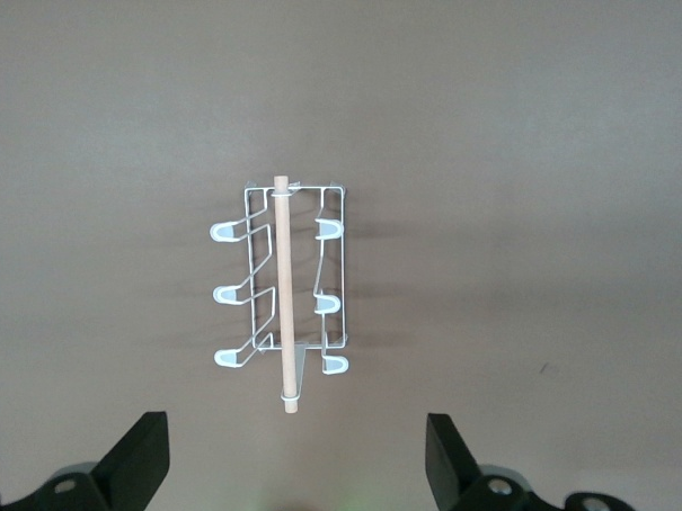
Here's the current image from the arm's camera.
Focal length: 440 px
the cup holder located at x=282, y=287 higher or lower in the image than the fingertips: higher
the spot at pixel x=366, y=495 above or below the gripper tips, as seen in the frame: below
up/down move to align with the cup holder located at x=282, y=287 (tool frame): up by 1.0 inches
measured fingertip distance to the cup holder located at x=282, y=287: 11.1 inches
